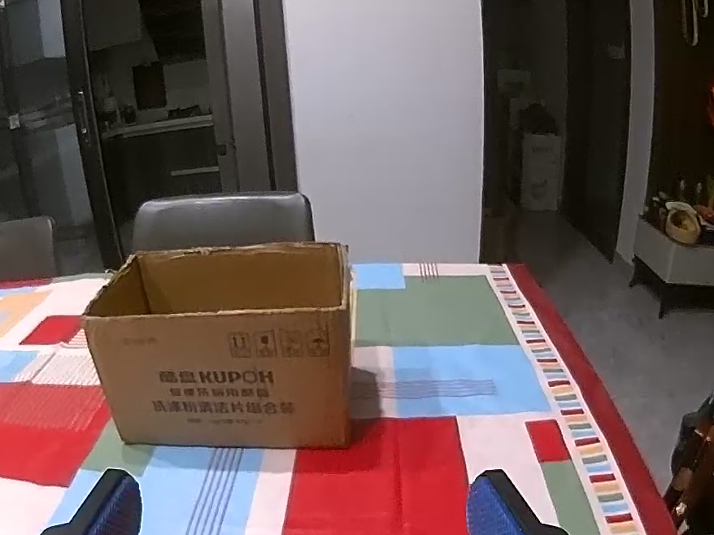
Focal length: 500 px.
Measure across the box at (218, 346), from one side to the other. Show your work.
Physical size ≈ 20.4 cm
Opposite edges: (218, 249), (218, 445)
Apparent size = 445 - 249 = 196 px
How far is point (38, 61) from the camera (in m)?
1.480
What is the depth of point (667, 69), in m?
1.705
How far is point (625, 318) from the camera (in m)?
1.984
